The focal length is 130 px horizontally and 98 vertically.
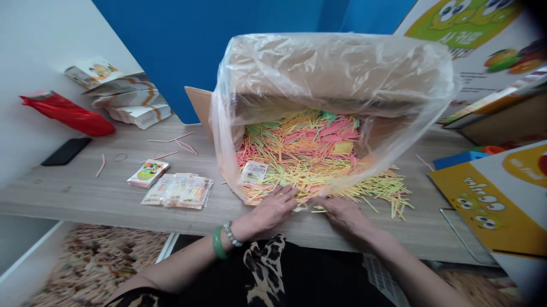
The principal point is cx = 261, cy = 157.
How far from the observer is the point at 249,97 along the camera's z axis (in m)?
0.25

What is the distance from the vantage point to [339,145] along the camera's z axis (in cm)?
45.5

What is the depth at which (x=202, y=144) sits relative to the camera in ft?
1.74

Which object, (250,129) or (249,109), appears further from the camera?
(250,129)

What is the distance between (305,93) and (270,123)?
227mm

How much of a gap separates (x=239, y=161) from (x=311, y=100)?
0.28 m

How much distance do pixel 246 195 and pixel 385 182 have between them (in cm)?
44.4

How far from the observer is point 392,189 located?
416 millimetres

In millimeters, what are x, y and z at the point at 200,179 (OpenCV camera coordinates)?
(-179, 87, 394)

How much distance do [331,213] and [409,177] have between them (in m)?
0.36

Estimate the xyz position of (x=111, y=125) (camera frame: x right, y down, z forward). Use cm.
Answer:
(-62.3, -17.2, 55.4)

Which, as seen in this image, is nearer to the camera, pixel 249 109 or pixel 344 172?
pixel 249 109

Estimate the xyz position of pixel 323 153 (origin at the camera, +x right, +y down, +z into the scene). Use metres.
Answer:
(0.209, -0.015, 0.450)

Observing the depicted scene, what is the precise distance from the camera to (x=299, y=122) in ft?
1.50

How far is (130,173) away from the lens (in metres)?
0.45

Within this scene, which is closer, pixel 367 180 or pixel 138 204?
pixel 138 204

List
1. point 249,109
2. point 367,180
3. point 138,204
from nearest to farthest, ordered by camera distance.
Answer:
point 249,109
point 138,204
point 367,180

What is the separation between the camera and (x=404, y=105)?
23.6 centimetres

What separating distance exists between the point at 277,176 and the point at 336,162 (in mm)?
208

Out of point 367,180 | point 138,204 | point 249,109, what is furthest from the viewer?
point 367,180

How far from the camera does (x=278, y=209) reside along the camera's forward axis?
29.7cm

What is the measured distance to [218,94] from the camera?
10.30 inches

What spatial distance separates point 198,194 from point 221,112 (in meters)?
0.30
